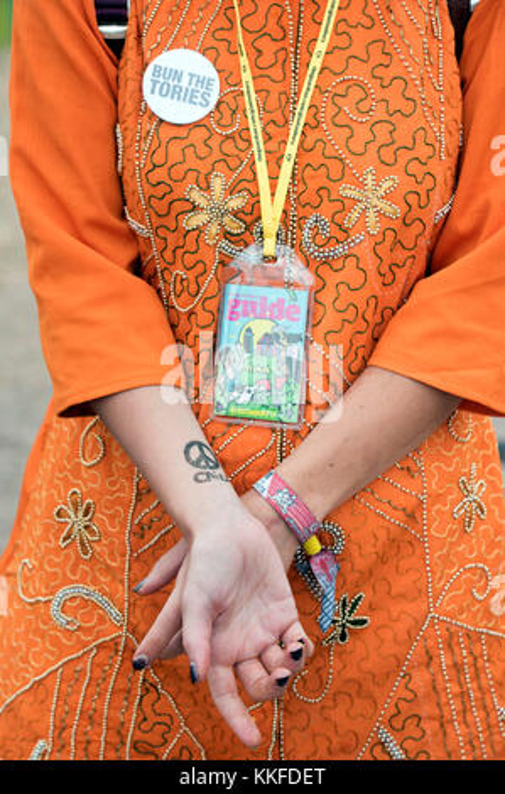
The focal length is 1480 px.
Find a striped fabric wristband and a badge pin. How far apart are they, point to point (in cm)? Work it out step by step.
Striped fabric wristband: pixel (304, 538), depth ≈ 112.6 cm
Badge pin: pixel (181, 87), depth ≈ 115.6 cm
Gap across the image ≈ 36.1 cm
Depth gap = 115.6 − 112.6 = 3.0 cm
Straight-line distance = √(gap across the image² + depth gap²) = √(36.1² + 3.0²) = 36.2 cm
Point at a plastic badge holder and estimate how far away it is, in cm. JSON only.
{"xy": [264, 338], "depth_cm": 115.2}
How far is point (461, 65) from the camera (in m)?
1.205
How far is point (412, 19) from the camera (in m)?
1.182
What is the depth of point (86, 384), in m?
1.142
